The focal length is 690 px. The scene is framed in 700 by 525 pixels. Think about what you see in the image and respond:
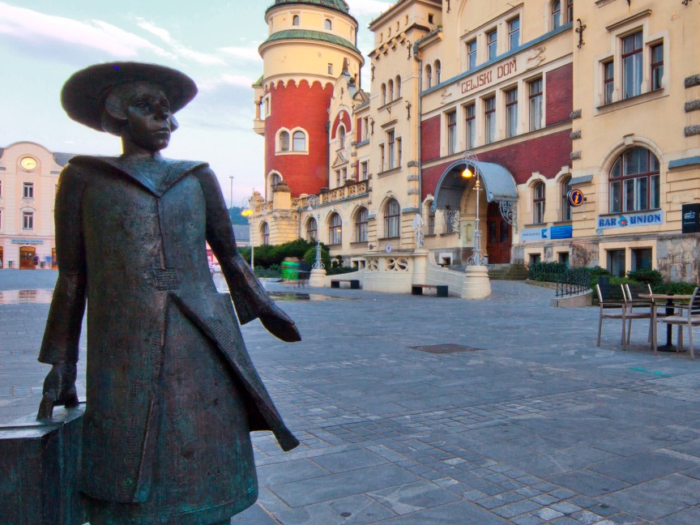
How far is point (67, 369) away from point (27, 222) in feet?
291

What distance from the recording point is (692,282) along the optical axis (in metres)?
20.8

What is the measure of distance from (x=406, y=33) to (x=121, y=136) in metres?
39.9

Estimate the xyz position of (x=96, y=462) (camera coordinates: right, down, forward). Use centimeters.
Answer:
(-88, 71, 283)

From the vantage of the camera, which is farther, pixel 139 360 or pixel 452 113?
pixel 452 113

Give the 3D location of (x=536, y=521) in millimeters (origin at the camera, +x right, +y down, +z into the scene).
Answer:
(980, 1328, 3560)

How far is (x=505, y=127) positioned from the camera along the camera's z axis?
31838mm

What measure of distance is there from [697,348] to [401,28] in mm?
34281

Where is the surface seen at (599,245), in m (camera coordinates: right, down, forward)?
(9.52, -0.63, 25.08)

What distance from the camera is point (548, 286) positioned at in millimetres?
24725

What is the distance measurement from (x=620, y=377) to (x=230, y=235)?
242 inches

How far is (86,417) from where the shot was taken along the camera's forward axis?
2895mm

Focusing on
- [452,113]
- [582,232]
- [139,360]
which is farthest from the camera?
[452,113]

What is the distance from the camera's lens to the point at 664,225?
22108 mm

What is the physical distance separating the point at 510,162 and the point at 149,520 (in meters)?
29.7

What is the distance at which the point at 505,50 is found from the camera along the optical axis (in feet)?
105

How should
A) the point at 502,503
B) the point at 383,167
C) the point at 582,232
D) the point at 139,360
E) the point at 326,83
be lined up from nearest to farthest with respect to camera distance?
the point at 139,360 → the point at 502,503 → the point at 582,232 → the point at 383,167 → the point at 326,83

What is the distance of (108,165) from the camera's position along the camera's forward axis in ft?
9.14

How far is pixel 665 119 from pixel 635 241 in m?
4.47

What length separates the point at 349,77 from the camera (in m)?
55.2

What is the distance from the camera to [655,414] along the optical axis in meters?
5.76

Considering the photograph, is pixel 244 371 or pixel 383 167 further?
pixel 383 167
